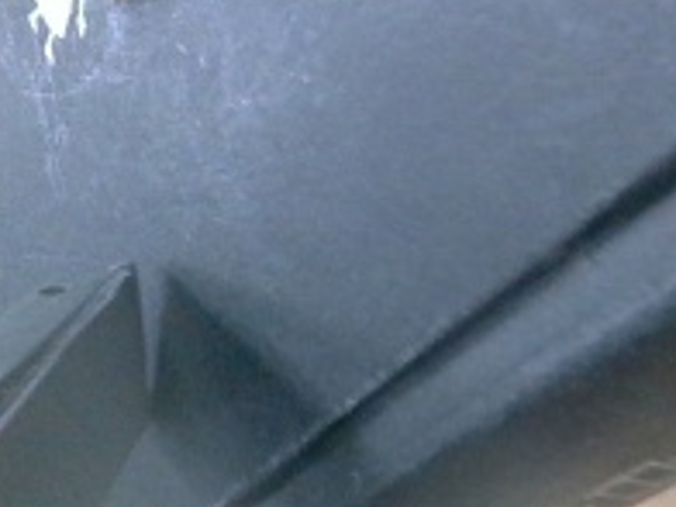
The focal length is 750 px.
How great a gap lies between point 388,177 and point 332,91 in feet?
0.038

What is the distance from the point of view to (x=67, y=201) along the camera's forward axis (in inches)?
4.35

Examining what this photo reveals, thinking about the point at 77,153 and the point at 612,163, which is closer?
the point at 612,163

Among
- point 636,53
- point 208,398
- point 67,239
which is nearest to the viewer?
point 636,53

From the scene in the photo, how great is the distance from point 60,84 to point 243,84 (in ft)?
0.112

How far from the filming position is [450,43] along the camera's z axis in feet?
0.218

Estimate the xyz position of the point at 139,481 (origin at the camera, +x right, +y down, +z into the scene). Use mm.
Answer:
(-25, 30, 100)

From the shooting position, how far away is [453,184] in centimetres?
6.8

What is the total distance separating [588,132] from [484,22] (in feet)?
0.045

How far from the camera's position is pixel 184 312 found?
0.090 metres

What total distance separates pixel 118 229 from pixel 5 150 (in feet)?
0.129

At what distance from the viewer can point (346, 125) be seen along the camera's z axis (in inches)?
3.03

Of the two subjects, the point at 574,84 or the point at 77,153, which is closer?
the point at 574,84

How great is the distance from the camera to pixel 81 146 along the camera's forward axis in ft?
0.343

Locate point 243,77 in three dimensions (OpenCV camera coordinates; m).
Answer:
(-0.011, -0.020, 0.088)

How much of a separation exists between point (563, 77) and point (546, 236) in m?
0.013

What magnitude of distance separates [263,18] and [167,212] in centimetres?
3.1

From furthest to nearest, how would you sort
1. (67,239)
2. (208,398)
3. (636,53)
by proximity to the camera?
(67,239) → (208,398) → (636,53)

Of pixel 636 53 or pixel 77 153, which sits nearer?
pixel 636 53

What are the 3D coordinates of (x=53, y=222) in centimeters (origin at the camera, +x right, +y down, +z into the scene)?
(-4.2, -0.5, 11.6)

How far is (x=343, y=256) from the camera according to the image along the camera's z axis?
79mm

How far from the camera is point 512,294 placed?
65 mm

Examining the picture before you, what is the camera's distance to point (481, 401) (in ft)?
0.225
